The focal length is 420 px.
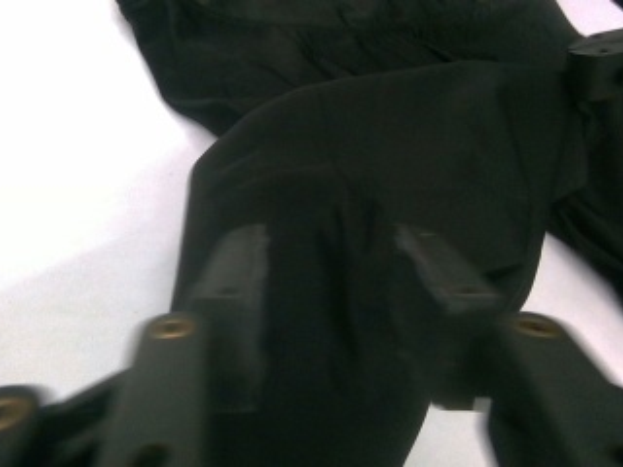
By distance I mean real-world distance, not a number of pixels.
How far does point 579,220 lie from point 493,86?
9.2 centimetres

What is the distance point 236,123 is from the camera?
170mm

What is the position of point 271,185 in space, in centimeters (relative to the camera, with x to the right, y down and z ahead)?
(-1.5, -1.7, 15.3)

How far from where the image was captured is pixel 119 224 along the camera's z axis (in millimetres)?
152

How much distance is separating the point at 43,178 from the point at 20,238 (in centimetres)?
2.6

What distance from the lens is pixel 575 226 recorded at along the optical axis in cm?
23.2

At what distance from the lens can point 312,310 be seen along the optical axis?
0.462ft

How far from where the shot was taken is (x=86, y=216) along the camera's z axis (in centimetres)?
14.9

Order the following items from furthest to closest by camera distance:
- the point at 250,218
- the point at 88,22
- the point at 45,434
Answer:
the point at 88,22 > the point at 250,218 > the point at 45,434

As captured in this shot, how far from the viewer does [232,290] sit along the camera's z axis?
0.074m

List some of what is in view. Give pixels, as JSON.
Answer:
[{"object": "garment", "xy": [382, 158]}]

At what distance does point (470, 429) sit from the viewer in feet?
0.522

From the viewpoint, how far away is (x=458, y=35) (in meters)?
0.281

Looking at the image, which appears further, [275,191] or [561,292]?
[561,292]

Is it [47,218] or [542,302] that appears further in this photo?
[542,302]

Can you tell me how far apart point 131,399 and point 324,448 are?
0.271 feet

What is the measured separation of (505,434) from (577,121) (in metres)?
0.200

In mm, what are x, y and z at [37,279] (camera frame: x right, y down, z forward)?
(-90, 15, 133)
